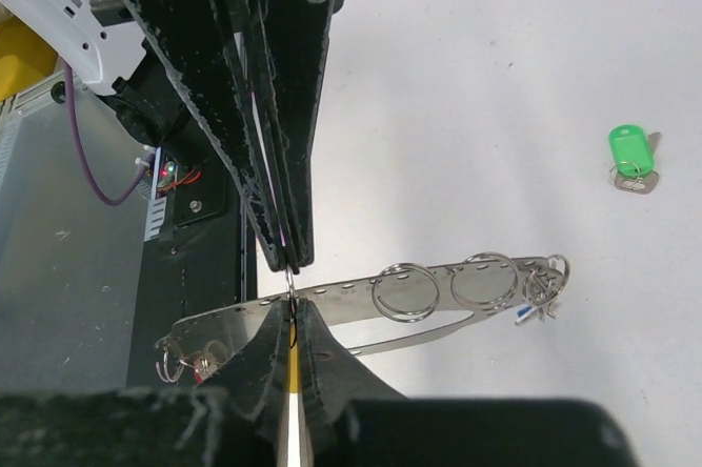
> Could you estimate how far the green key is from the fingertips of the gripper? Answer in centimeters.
32.7 cm
